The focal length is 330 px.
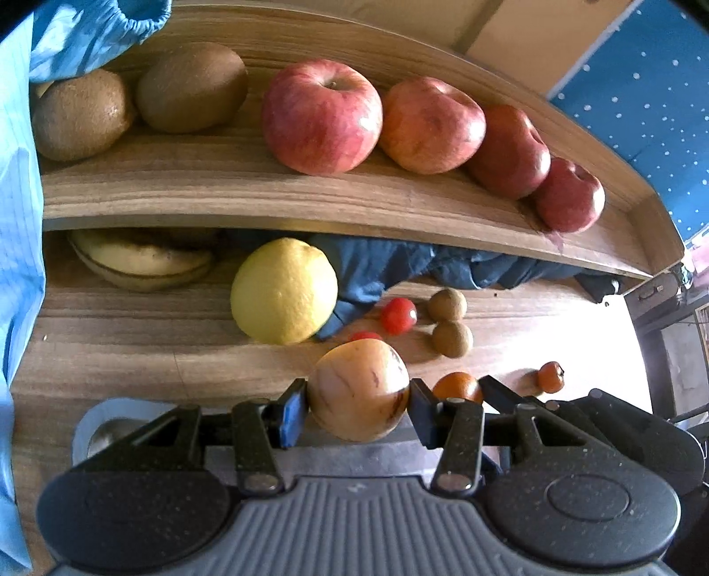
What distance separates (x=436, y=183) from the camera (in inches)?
7.89

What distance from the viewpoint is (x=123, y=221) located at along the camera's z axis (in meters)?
0.128

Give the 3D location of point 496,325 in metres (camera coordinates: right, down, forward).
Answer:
(0.117, 0.016, 0.262)

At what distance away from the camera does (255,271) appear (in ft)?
0.501

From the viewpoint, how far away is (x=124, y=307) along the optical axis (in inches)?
6.51

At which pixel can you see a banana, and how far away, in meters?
(142, 263), 0.155 meters

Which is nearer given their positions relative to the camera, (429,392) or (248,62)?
(429,392)

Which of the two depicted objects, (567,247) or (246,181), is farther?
(567,247)

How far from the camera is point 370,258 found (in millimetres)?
192

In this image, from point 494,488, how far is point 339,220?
14.0cm

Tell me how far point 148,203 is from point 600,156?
1.297 feet

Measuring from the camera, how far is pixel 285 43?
142 millimetres

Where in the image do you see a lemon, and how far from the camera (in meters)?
[283,297], 0.155 meters

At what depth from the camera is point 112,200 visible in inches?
4.81

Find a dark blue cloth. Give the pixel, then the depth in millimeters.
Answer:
(399,265), 206 millimeters

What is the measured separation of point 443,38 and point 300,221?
0.167m

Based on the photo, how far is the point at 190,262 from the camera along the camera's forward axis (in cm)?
17.2

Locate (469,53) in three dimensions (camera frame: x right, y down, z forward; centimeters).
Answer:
(8.0, -18.2, 17.3)

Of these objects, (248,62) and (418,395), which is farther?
(248,62)

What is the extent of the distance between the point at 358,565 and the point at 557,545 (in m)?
0.034
